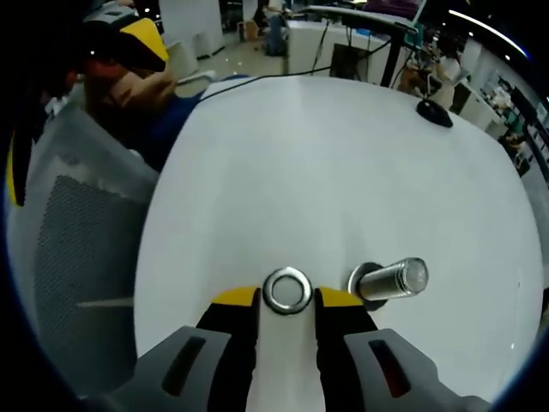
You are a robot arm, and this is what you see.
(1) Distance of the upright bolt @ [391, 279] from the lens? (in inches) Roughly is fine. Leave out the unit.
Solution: 3
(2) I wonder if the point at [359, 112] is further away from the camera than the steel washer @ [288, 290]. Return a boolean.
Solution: True
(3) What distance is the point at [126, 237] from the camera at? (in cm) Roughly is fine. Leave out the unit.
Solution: 15
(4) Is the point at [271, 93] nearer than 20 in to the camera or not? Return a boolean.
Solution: True
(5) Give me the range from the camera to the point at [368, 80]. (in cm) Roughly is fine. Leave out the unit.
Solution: 139
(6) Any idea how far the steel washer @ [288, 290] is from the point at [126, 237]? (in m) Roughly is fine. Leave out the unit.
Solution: 0.19
